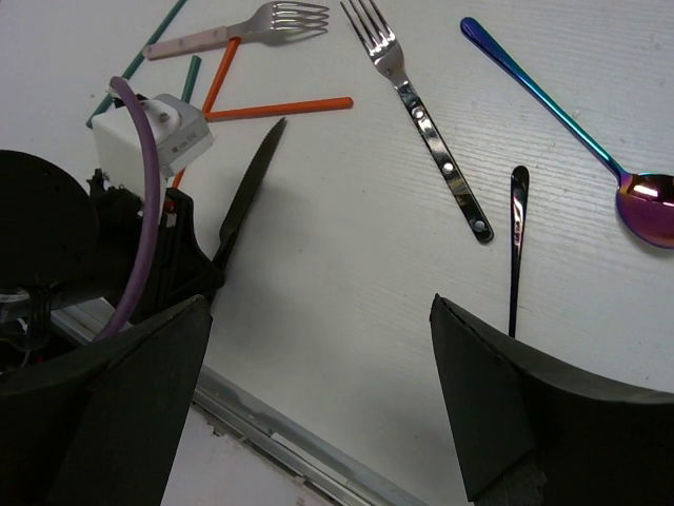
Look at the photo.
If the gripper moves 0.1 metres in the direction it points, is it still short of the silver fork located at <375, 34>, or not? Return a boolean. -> true
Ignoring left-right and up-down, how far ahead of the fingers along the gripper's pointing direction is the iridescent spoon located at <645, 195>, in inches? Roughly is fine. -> 4 inches
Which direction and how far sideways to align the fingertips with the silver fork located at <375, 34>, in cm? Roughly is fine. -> right 3 centimetres
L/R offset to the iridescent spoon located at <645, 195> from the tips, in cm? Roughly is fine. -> right 18 centimetres
